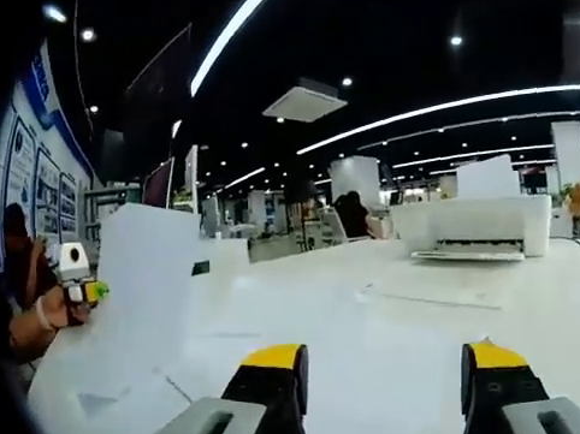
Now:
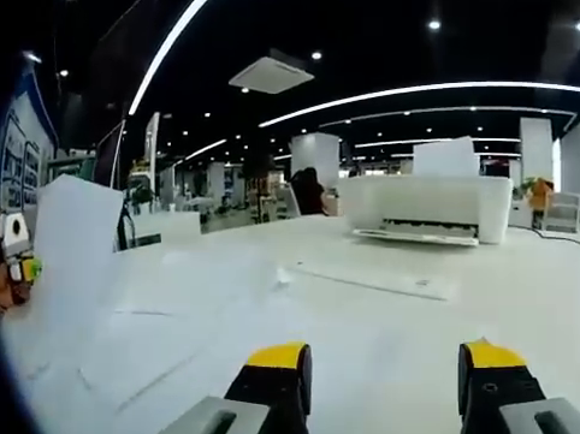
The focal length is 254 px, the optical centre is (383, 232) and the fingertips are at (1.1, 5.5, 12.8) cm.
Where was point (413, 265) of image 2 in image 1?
[467, 281]
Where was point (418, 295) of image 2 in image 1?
[473, 308]
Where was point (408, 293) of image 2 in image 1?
[464, 308]
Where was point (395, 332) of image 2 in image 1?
[450, 344]
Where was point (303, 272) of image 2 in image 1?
[373, 293]
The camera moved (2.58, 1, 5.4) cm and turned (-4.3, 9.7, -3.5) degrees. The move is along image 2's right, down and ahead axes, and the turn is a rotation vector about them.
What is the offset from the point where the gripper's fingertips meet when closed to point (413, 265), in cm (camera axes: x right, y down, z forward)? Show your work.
In image 1: (467, 281)
Lens distortion: small
Corrected for the turn = (467, 281) rotated by (4.3, -9.7, 3.5) degrees = (418, 263)
Shift in x = 418 - 413 = 5 px, too small to triangulate
Depth by eye ~ 38.7 cm
Right of the camera = (x - centre x) * depth / focal length = (413 - 383) * 38.7 / 254 = 4.6 cm
Down from the camera = (y - centre y) * depth / focal length = (265 - 232) * 38.7 / 254 = 5.0 cm
From the fingertips = (right, down, depth) - fingertips = (4.6, 5.0, 38.7) - (1.1, 5.5, 12.8) = (3.5, -0.5, 25.9) cm
Between the fingers? no
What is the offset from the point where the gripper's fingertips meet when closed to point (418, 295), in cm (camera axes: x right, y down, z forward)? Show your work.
In image 1: (473, 308)
Lens distortion: small
Corrected for the turn = (473, 308) rotated by (4.3, -9.7, 3.5) degrees = (422, 289)
Shift in y = 289 - 295 = -6 px, too small to triangulate
Depth by eye ~ 27.3 cm
Right of the camera ~ 3.9 cm
Down from the camera ~ 7.0 cm
From the fingertips = (right, down, depth) - fingertips = (3.9, 7.0, 27.3) - (1.1, 5.5, 12.8) = (2.8, 1.5, 14.5) cm
Between the fingers? no
